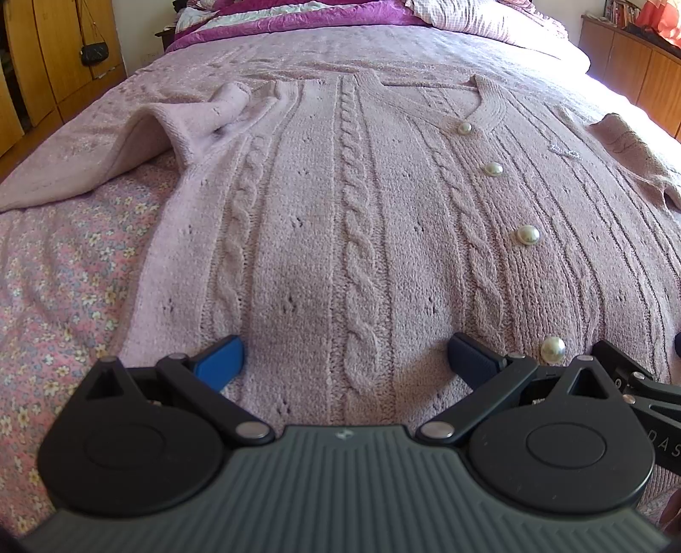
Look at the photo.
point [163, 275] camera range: 15.7 cm
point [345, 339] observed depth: 13.9 cm
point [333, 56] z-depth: 50.0 cm
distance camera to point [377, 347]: 13.6 cm
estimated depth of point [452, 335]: 13.3 cm
